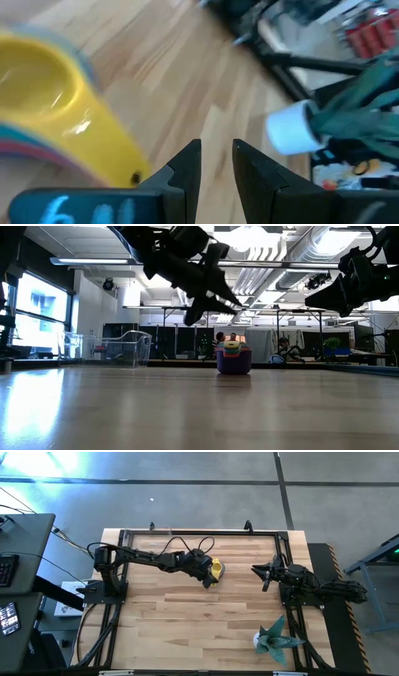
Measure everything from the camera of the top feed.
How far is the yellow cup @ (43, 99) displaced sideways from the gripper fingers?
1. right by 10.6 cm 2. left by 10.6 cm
2. left by 10.6 cm

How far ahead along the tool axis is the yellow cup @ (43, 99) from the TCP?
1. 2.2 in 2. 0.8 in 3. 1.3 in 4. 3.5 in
2. 0.8 in

